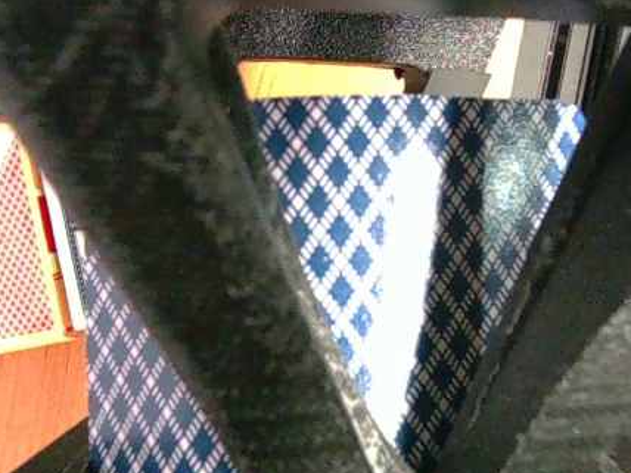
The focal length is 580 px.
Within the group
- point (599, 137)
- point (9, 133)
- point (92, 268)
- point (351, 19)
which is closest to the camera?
point (599, 137)

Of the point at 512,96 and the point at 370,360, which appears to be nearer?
the point at 370,360

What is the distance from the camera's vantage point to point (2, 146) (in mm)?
239

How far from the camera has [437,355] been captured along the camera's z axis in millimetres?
63

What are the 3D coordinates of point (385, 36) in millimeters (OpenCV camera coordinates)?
(13, -37, 104)

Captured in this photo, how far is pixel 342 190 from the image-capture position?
0.200ft

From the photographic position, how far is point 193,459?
6.4 centimetres

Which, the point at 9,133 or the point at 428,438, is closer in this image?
the point at 428,438

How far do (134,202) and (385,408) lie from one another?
37 mm

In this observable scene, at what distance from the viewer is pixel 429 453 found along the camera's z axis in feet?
0.208

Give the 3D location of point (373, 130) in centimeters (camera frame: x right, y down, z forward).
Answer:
(0.6, -1.1, 6.1)

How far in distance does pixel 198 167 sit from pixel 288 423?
0.93 inches

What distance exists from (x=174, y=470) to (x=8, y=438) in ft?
0.805

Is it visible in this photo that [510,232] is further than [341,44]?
No

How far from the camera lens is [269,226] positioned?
0.129 ft

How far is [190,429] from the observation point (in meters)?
0.064

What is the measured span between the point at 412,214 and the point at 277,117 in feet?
0.059

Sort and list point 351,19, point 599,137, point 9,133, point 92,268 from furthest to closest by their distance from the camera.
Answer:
point 9,133 > point 351,19 > point 92,268 > point 599,137

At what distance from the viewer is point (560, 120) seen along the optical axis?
69 mm

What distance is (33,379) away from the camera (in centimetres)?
26.6

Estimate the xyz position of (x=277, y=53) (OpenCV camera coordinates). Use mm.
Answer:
(-7, -32, 101)

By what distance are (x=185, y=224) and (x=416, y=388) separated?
0.115 feet
